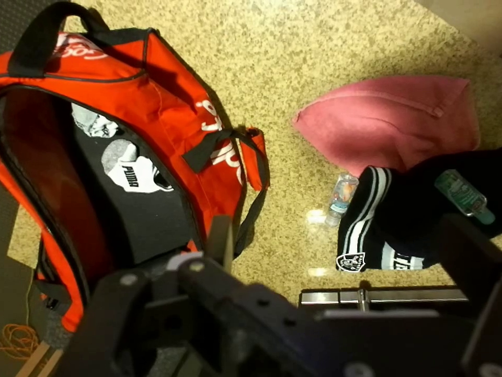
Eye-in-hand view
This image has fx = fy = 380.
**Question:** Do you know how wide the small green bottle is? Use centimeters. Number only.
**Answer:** 4.0

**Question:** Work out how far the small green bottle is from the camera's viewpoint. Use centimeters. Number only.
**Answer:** 58.8

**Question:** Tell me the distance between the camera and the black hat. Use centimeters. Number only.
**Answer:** 62.2

